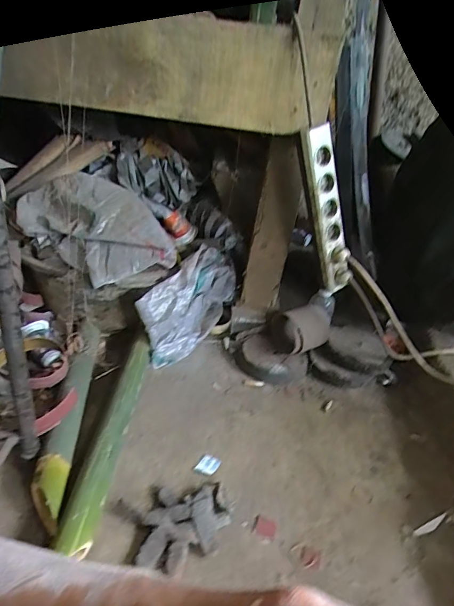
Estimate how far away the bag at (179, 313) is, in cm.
97.6
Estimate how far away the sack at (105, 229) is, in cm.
88.2
